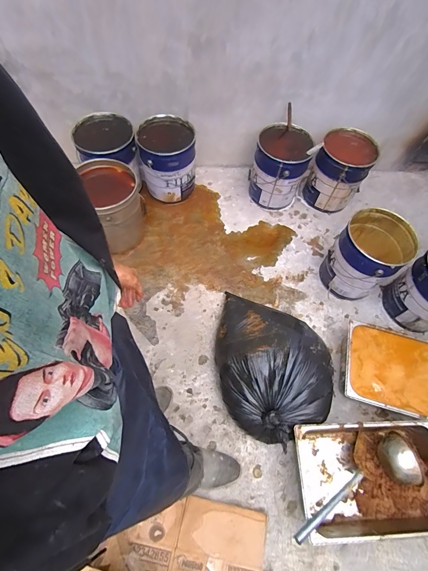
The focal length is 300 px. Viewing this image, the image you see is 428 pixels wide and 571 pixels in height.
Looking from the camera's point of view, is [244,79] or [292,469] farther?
[244,79]

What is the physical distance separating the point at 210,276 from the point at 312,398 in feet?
2.185

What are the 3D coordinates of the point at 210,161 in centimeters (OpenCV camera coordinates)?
(-1.8, -71.4, 168.9)

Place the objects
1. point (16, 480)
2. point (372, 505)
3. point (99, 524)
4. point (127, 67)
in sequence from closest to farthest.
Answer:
point (16, 480) → point (99, 524) → point (372, 505) → point (127, 67)

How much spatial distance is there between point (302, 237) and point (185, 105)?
860 millimetres

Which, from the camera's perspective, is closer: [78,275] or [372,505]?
[78,275]

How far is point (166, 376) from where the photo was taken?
1.248m

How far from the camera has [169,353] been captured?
1.290m

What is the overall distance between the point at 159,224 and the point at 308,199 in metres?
0.819

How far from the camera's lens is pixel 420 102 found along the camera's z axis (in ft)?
4.111

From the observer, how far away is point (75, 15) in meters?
1.058

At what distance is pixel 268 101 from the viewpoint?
1393 millimetres

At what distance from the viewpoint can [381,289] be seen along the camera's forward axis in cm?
140.2

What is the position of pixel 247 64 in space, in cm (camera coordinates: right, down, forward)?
(14.7, -95.0, 123.2)

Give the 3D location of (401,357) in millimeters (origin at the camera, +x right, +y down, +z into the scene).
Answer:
(729, 270, 1185)

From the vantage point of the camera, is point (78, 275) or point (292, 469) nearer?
point (78, 275)

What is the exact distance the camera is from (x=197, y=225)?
1550 millimetres

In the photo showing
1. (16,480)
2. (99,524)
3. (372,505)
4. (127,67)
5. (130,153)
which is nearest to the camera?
(16,480)

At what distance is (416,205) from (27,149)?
1.892 metres

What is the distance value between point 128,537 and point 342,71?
73.52 inches

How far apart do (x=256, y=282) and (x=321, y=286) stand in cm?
30.7

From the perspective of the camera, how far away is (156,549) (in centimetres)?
99.8

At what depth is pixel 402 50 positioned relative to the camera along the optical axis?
1.123 meters
